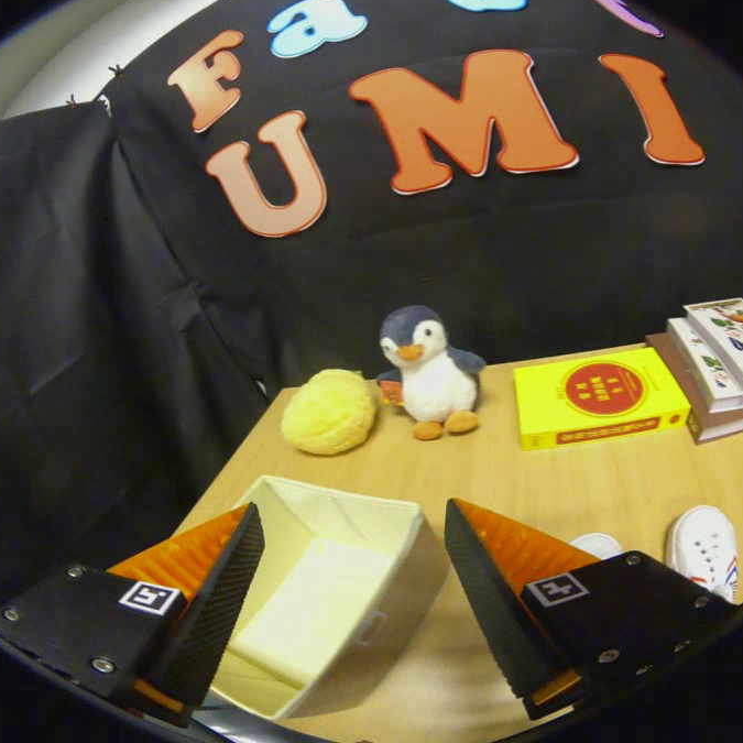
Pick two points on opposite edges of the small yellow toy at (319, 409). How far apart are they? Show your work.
Physical size ≈ 14.0 cm
Opposite edges: (287, 405), (373, 418)
Size in pixels = √((373 − 287)² + (418 − 405)²) = 87 px
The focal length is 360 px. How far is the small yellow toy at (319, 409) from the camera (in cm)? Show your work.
Depth = focal length × physical size ÷ size in pixels = 360 × 14.0 ÷ 87 = 57.9 cm
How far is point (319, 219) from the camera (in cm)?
71.1
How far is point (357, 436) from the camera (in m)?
0.568
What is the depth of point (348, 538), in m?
0.382
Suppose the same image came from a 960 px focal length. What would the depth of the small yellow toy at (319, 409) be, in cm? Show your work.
Depth = focal length × physical size ÷ size in pixels = 960 × 14.0 ÷ 87 = 154.5 cm
